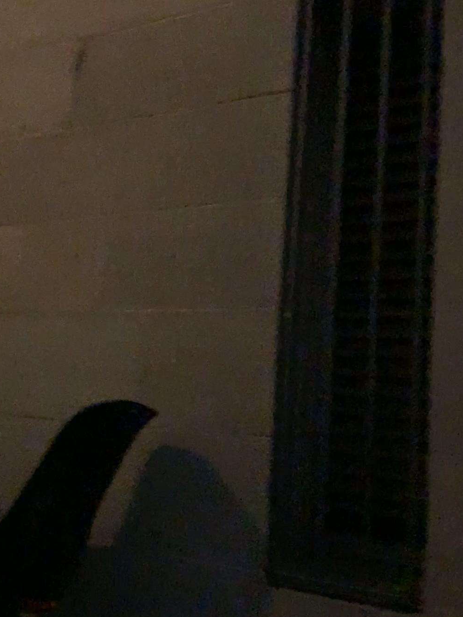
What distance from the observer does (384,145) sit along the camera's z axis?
1.98 meters

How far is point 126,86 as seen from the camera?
2.08 meters

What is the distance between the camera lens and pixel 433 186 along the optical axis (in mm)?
1631

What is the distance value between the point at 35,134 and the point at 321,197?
898 mm

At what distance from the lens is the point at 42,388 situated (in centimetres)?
206

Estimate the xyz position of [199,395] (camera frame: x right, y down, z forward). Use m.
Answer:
(-0.08, 0.21, 1.81)

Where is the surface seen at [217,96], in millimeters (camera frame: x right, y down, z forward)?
(-38, -549, 1926)

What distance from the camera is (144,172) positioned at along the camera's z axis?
2.00 m

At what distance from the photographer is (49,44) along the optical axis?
2.27 meters

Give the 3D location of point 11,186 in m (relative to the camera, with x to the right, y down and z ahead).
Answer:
(-0.67, -0.37, 2.25)

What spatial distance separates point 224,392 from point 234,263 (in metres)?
0.31

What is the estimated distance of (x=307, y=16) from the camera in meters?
1.86

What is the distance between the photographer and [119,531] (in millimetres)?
1850

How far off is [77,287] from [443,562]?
116 cm

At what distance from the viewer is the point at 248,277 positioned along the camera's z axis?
5.90 feet
